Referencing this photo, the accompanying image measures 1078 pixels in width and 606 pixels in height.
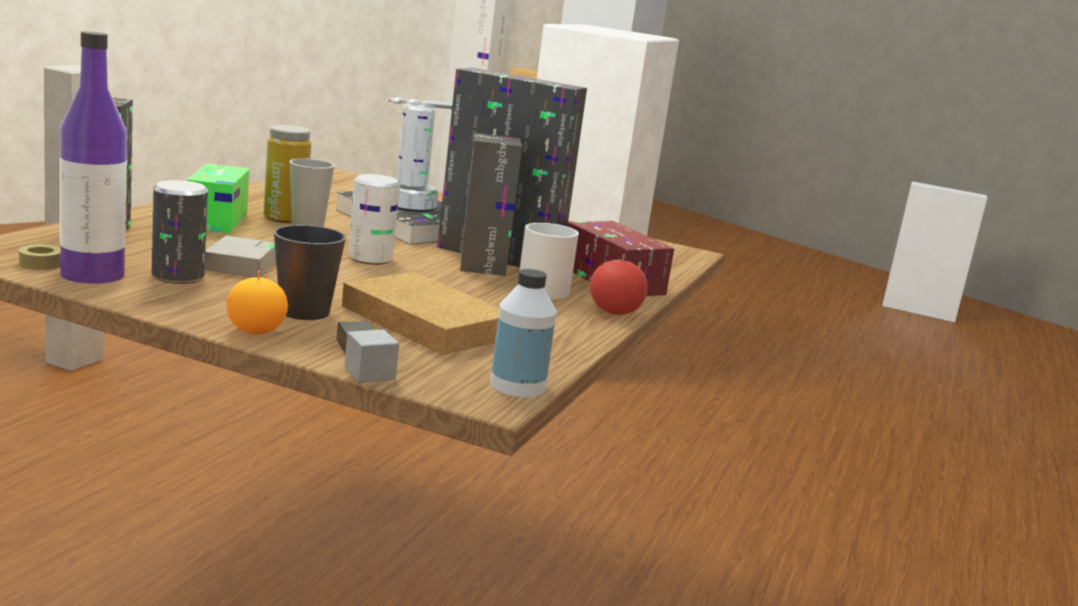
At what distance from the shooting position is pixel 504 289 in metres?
1.534

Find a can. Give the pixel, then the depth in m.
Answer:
(178, 231), 1.343 m

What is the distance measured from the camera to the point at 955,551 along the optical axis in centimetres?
223.5

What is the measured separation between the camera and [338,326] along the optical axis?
123.6 cm

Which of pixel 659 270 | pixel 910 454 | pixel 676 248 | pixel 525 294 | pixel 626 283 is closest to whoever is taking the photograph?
pixel 525 294

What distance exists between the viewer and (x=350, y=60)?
14.204 ft

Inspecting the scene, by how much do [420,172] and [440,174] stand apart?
3.090 m

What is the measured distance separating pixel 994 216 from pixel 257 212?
3.364 meters

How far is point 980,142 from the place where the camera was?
13.918 ft

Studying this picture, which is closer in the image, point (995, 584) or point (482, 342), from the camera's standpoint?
point (482, 342)

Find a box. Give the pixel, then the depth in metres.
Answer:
(542, 151), 1.593 metres

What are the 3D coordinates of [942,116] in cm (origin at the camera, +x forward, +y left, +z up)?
(433.8, -163.8, 75.7)

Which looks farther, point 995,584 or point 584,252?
point 995,584

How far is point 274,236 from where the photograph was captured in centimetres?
127.9

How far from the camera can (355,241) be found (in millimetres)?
1555

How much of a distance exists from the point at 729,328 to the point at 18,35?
8.145 feet

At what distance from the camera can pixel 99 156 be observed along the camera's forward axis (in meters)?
1.282

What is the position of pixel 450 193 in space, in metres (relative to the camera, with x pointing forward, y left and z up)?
(1.668, 0.137, 0.171)

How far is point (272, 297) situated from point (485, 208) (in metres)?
0.438
